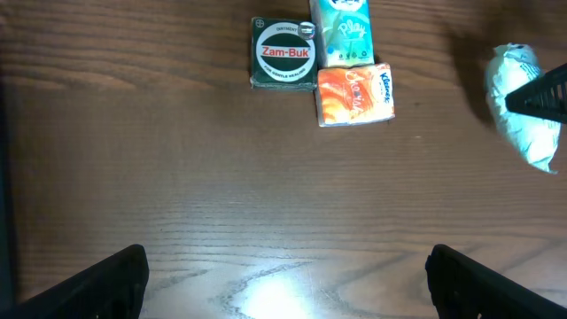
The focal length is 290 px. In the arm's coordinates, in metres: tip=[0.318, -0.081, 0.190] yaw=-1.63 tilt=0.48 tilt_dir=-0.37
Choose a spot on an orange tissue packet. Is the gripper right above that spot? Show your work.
Orange tissue packet: at (353, 94)
Where the gripper would land: (254, 193)
Offset right in the picture ≈ 0.090 m
Offset up in the picture ≈ 0.097 m
Picture right, in the arm's axes = (cos(yaw), sin(yaw)) = (cos(-1.63), sin(-1.63)) = (-0.059, -0.998)
Picture up, in the arm's axes = (-sin(yaw), cos(yaw)) = (0.998, -0.059)
Move = offset right × picture right + offset up × picture up = 0.090 × (-0.059, -0.998) + 0.097 × (0.998, -0.059) = (0.091, -0.096) m
Goal = tip + move = (0.318, -0.081) + (0.091, -0.096) = (0.409, -0.177) m
Distance to move = √(0.091² + (-0.096)²) = 0.132 m
Lined up (within 0.02 m)? 0.132 ≥ 0.02, so no
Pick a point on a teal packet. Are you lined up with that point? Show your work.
Teal packet: at (339, 16)
Where the gripper would land: (254, 193)
Offset right in the picture ≈ 0.075 m
Offset up in the picture ≈ 0.168 m
Picture right, in the arm's axes = (cos(yaw), sin(yaw)) = (cos(-1.63), sin(-1.63)) = (-0.059, -0.998)
Picture up, in the arm's axes = (-sin(yaw), cos(yaw)) = (0.998, -0.059)
Move = offset right × picture right + offset up × picture up = 0.075 × (-0.059, -0.998) + 0.168 × (0.998, -0.059) = (0.163, -0.085) m
Goal = tip + move = (0.318, -0.081) + (0.163, -0.085) = (0.481, -0.166) m
Distance to move = √(0.163² + (-0.085)²) = 0.184 m
Lined up (within 0.02 m)? 0.184 ≥ 0.02, so no
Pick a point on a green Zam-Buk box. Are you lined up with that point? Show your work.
Green Zam-Buk box: at (284, 63)
Where the gripper would land: (254, 193)
Offset right in the picture ≈ 0.026 m
Offset up in the picture ≈ 0.125 m
Picture right, in the arm's axes = (cos(yaw), sin(yaw)) = (cos(-1.63), sin(-1.63)) = (-0.059, -0.998)
Picture up, in the arm's axes = (-sin(yaw), cos(yaw)) = (0.998, -0.059)
Move = offset right × picture right + offset up × picture up = 0.026 × (-0.059, -0.998) + 0.125 × (0.998, -0.059) = (0.123, -0.033) m
Goal = tip + move = (0.318, -0.081) + (0.123, -0.033) = (0.441, -0.114) m
Distance to move = √(0.123² + (-0.033)²) = 0.127 m
Lined up (within 0.02 m)? 0.127 ≥ 0.02, so no
